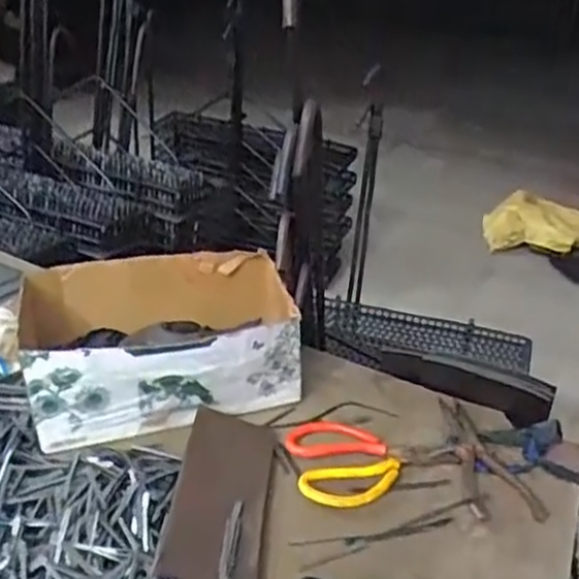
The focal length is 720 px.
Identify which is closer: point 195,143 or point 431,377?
point 431,377

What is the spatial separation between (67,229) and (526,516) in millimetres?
978

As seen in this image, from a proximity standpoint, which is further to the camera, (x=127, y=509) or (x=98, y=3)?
(x=98, y=3)

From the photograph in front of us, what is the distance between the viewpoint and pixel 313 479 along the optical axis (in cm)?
67.6

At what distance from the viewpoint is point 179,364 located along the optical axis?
716 millimetres

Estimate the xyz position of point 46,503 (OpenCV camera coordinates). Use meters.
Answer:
(-0.216, 0.190, 0.639)

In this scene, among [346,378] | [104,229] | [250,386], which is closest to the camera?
[250,386]

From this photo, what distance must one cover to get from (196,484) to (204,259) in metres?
0.325

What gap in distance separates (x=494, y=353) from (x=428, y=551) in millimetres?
547

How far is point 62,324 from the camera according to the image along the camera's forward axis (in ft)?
2.796

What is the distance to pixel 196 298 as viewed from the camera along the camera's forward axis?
0.892 m

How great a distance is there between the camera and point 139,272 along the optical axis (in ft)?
2.836

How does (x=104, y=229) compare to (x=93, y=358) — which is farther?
(x=104, y=229)

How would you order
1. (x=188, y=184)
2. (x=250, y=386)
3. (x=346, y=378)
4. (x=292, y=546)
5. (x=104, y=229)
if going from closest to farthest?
(x=292, y=546)
(x=250, y=386)
(x=346, y=378)
(x=104, y=229)
(x=188, y=184)

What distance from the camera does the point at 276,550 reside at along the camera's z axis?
0.613 m

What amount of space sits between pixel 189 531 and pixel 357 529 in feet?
0.498

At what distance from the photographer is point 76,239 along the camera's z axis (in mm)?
1317

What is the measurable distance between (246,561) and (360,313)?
60.4 cm

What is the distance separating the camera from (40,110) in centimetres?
155.0

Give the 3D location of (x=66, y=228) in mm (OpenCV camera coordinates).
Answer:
(-404, -110, 1331)

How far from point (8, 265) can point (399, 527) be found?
0.724m

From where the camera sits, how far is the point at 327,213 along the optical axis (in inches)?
86.58

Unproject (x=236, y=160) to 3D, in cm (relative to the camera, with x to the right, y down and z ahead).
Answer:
(-17.3, -42.5, 240.8)
